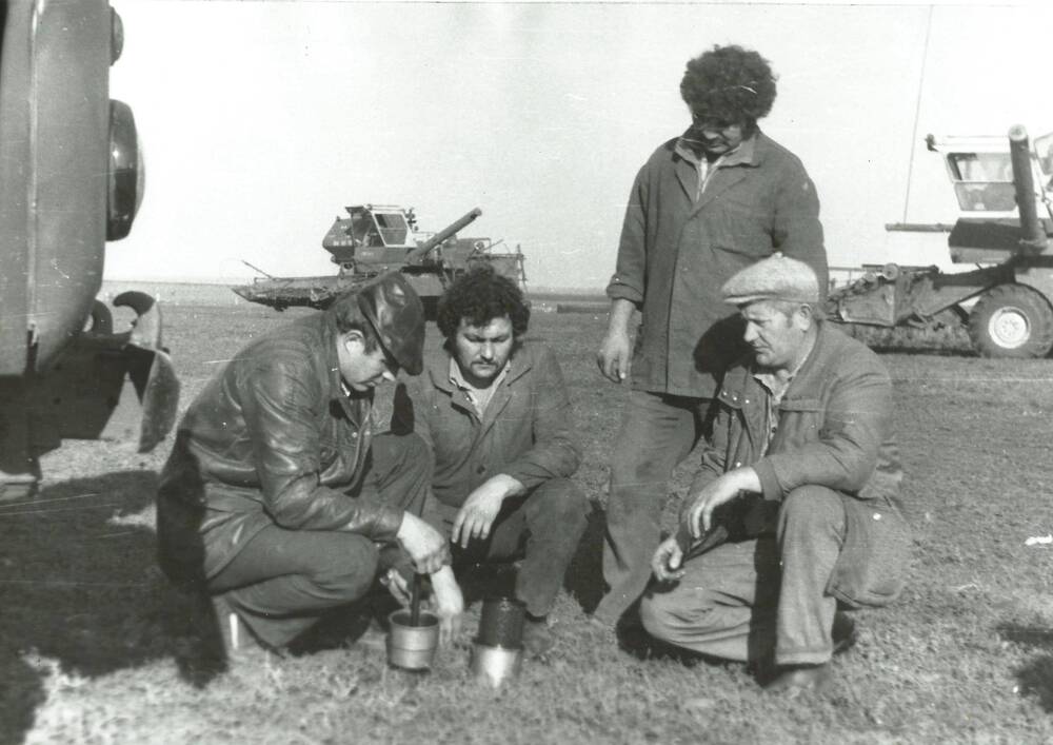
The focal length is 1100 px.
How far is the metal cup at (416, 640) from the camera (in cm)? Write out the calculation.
Edge pixels: (407, 610), (407, 671)
True size ≈ 18.4 cm
Size in pixels = 671 − 610 = 61 px
Depth = focal length × true size ÷ size in pixels = 1100 × 18.4 ÷ 61 = 331.8 cm
